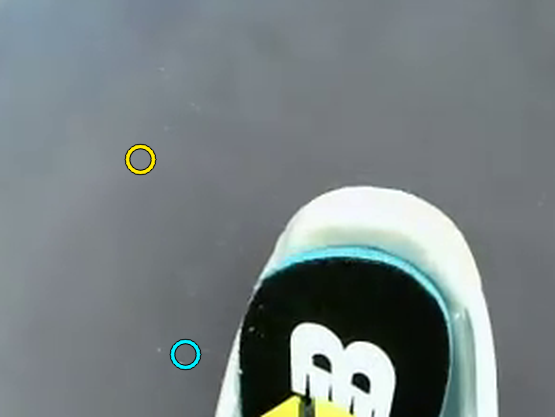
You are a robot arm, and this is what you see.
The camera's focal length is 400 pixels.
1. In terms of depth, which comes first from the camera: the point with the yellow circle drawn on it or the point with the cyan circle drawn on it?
the point with the cyan circle drawn on it
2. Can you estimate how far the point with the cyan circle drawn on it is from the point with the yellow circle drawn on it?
approx 135 mm
